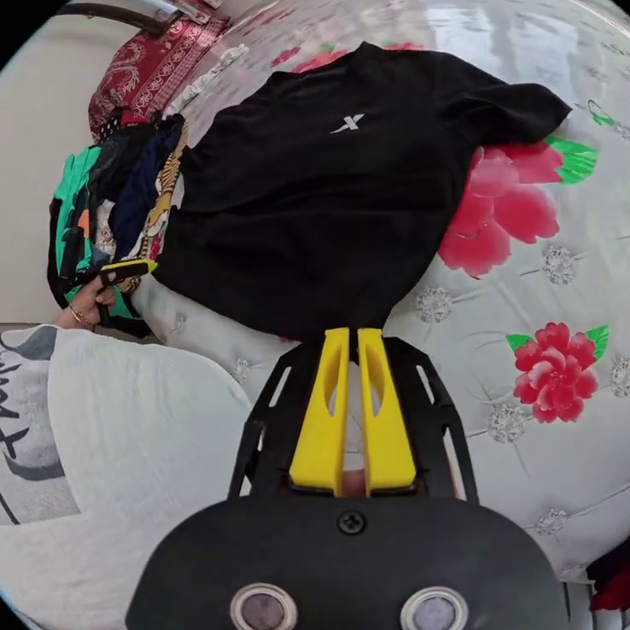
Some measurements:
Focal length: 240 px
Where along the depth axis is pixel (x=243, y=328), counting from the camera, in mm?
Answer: Roughly 331 mm.
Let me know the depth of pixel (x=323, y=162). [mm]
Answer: Roughly 262 mm.
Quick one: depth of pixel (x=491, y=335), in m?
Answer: Roughly 0.170 m.
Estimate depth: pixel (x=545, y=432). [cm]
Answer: Roughly 12.8 cm.
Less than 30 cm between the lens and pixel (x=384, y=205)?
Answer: Yes.
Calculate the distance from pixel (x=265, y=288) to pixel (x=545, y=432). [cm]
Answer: Roughly 34.4 cm.
